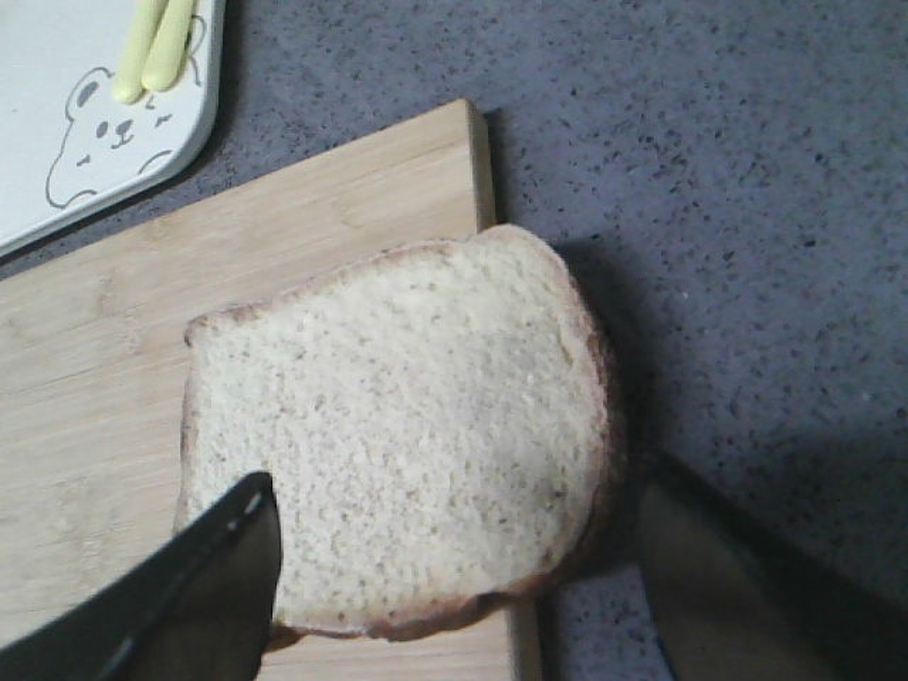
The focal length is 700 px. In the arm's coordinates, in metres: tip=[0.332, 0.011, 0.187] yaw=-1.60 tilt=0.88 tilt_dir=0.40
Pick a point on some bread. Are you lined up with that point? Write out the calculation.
Bread: at (420, 396)
Where the gripper would land if it went straight down: (571, 545)
Offset right in the picture ~ -0.038 m
Offset up in the picture ~ 0.041 m
Picture right, in the arm's axes = (cos(yaw), sin(yaw)) = (cos(-1.60), sin(-1.60)) = (-0.029, -1.000)
Picture up, in the arm's axes = (-sin(yaw), cos(yaw)) = (1.000, -0.029)
Move = offset right * picture right + offset up * picture up = -0.038 * (-0.029, -1.000) + 0.041 * (1.000, -0.029) = (0.042, 0.037) m
Goal = tip + move = (0.332, 0.011) + (0.042, 0.037) = (0.374, 0.048) m
Length of the move = sqrt(0.042**2 + 0.037**2) = 0.056 m
Lined up (within 0.02 m)? 0.056 >= 0.02, so no
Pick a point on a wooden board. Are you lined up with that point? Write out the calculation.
Wooden board: at (92, 319)
Where the gripper would land if it went straight down: (571, 545)
Offset right in the picture ~ -0.206 m
Offset up in the picture ~ 0.107 m
Picture right, in the arm's axes = (cos(yaw), sin(yaw)) = (cos(-1.60), sin(-1.60)) = (-0.029, -1.000)
Picture up, in the arm's axes = (-sin(yaw), cos(yaw)) = (1.000, -0.029)
Move = offset right * picture right + offset up * picture up = -0.206 * (-0.029, -1.000) + 0.107 * (1.000, -0.029) = (0.113, 0.203) m
Goal = tip + move = (0.332, 0.011) + (0.113, 0.203) = (0.445, 0.214) m
Length of the move = sqrt(0.113**2 + 0.203**2) = 0.232 m
Lined up (within 0.02 m)? 0.232 >= 0.02, so no
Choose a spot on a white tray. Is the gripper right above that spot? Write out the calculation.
White tray: at (80, 149)
Where the gripper would land if it went straight down: (571, 545)
Offset right in the picture ~ -0.265 m
Offset up in the picture ~ 0.225 m
Picture right, in the arm's axes = (cos(yaw), sin(yaw)) = (cos(-1.60), sin(-1.60)) = (-0.029, -1.000)
Picture up, in the arm's axes = (-sin(yaw), cos(yaw)) = (1.000, -0.029)
Move = offset right * picture right + offset up * picture up = -0.265 * (-0.029, -1.000) + 0.225 * (1.000, -0.029) = (0.233, 0.258) m
Goal = tip + move = (0.332, 0.011) + (0.233, 0.258) = (0.565, 0.269) m
Length of the move = sqrt(0.233**2 + 0.258**2) = 0.348 m
Lined up (within 0.02 m)? 0.348 >= 0.02, so no
